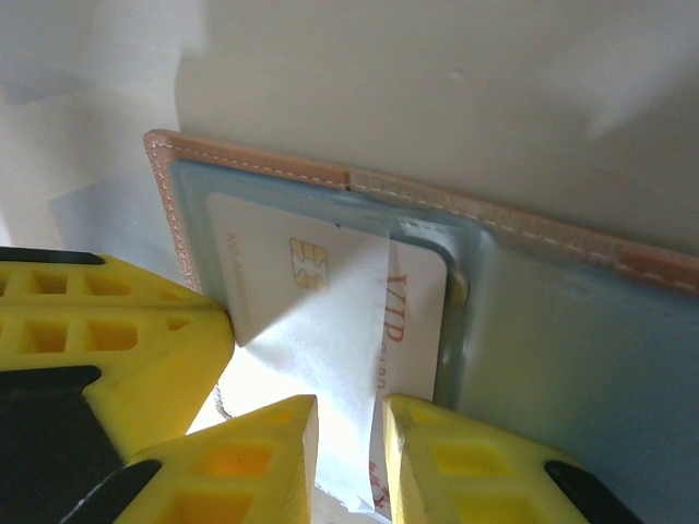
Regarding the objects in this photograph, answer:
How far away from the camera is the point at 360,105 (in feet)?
0.23

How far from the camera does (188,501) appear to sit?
0.06 meters

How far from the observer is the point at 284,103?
3.11 inches

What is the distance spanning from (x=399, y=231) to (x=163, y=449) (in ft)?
0.17

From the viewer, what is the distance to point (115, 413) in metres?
0.08

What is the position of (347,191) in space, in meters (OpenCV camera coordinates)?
(0.000, -0.012, 0.076)

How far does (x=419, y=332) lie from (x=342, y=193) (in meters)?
0.03

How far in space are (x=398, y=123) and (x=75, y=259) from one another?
92 millimetres

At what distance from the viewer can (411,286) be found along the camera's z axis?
2.92 inches

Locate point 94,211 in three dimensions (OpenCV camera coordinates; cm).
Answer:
(-9.3, -1.9, 15.7)

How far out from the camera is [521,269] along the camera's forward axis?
0.205 feet

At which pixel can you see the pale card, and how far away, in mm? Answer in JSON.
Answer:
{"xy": [284, 284], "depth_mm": 94}

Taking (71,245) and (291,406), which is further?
(71,245)

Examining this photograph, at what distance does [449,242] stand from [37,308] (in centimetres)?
8.7

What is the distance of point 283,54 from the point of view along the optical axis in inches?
2.92

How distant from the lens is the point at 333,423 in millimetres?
107

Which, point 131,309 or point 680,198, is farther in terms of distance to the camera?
point 131,309

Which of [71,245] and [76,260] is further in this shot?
[71,245]
